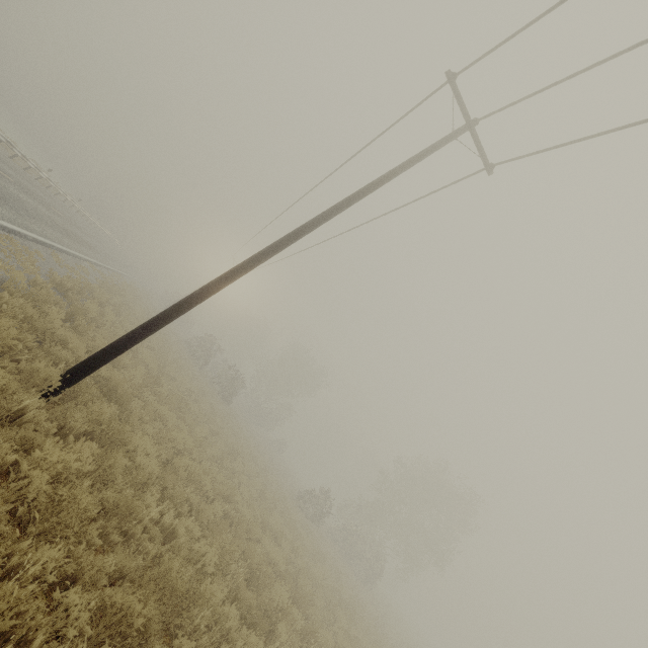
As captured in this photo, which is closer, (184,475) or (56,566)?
(56,566)

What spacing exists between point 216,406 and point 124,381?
1481cm

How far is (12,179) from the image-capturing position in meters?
15.2

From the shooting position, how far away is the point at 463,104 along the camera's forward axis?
8.90 m

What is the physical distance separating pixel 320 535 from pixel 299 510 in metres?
2.15

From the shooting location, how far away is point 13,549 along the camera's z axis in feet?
10.9

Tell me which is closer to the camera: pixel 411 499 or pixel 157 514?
pixel 157 514

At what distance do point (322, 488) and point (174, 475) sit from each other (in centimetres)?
2110

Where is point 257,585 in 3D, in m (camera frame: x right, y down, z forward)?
(-1.66, 6.56, 8.12)

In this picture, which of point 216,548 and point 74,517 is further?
point 216,548

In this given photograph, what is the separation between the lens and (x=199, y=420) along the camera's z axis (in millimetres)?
14844

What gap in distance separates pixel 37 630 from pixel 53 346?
5451mm

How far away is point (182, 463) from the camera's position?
823 cm

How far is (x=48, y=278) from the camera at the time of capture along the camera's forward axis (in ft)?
35.2

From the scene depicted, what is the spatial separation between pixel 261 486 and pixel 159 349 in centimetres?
966

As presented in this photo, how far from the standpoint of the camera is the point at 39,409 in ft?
16.5

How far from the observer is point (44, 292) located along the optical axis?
7625 millimetres

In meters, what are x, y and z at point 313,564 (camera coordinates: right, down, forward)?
(-0.50, 11.25, 15.16)

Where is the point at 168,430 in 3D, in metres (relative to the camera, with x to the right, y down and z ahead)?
(-4.83, 3.32, 10.07)

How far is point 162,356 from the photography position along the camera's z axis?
17.7m

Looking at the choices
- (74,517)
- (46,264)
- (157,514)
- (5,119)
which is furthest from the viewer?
(5,119)

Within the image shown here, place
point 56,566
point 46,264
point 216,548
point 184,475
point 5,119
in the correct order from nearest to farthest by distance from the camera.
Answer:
1. point 56,566
2. point 216,548
3. point 184,475
4. point 46,264
5. point 5,119
